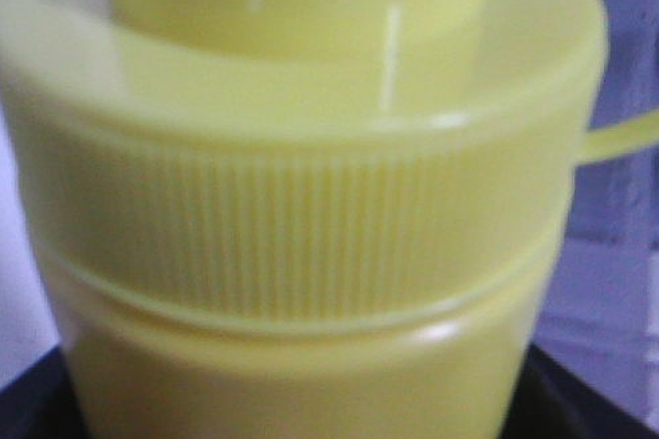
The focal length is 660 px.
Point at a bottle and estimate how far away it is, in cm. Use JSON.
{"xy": [297, 102], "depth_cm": 5.4}
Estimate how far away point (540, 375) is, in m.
0.083
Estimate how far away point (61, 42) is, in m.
0.062
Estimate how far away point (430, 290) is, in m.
0.063
